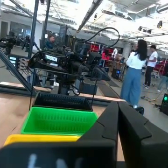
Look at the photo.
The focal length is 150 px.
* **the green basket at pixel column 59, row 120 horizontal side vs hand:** left
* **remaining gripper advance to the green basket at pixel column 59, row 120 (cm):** 21.6
